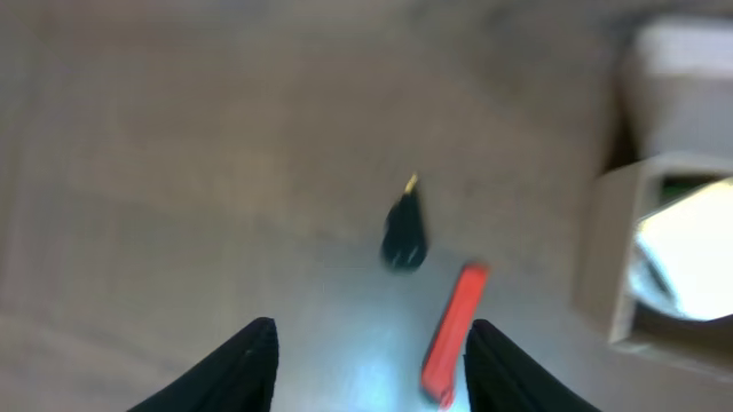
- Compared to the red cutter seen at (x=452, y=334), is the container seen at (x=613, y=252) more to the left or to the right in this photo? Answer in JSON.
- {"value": "right"}
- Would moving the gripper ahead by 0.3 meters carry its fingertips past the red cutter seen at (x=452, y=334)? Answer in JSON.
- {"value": true}
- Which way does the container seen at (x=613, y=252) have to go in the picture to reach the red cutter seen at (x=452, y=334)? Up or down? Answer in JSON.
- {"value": "down"}
